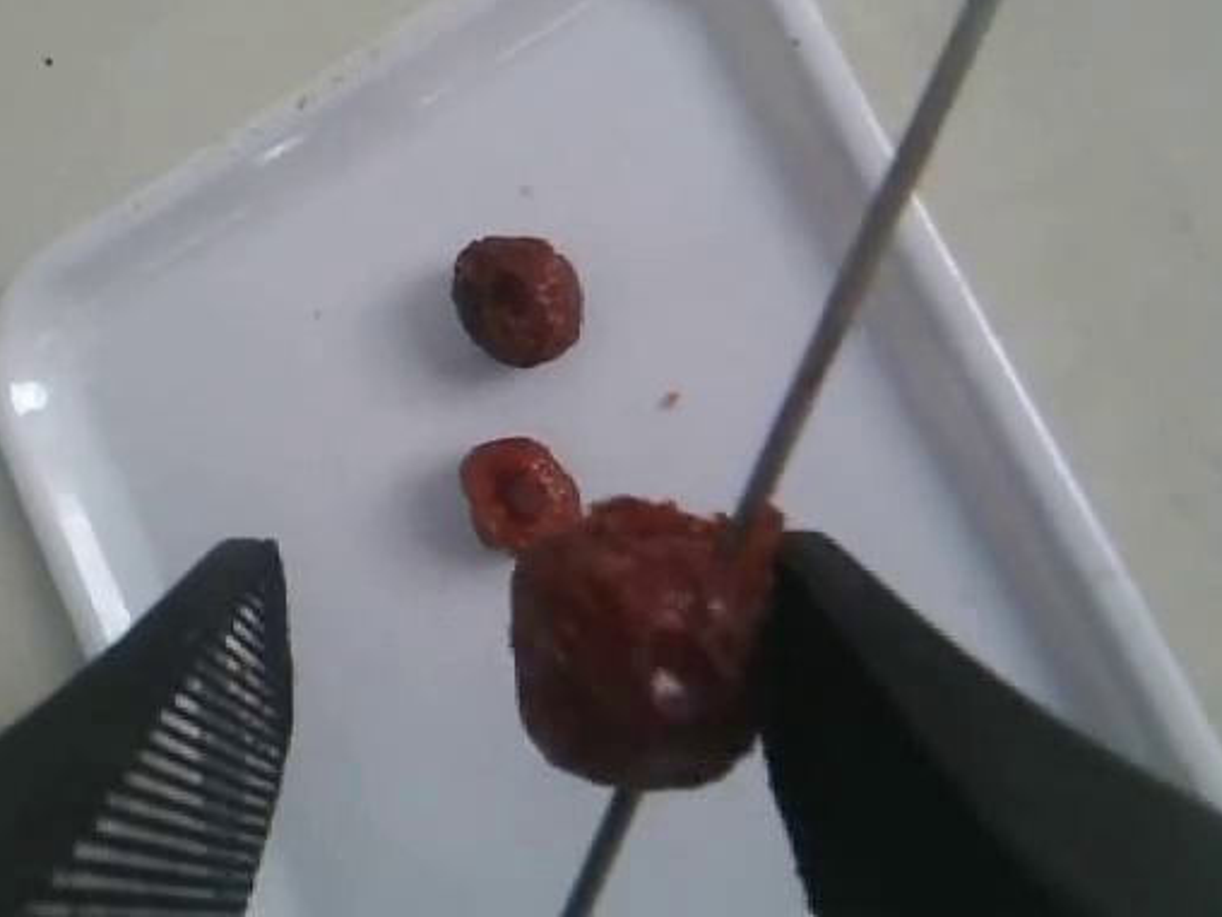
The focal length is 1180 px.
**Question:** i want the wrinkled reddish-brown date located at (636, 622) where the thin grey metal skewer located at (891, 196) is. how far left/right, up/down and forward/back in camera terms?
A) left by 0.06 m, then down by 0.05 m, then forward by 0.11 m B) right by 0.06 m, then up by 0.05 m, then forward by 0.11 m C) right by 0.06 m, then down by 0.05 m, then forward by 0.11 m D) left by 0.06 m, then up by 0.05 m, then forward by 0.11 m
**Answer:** B)

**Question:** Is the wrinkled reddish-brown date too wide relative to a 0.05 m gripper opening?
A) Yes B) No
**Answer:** B)

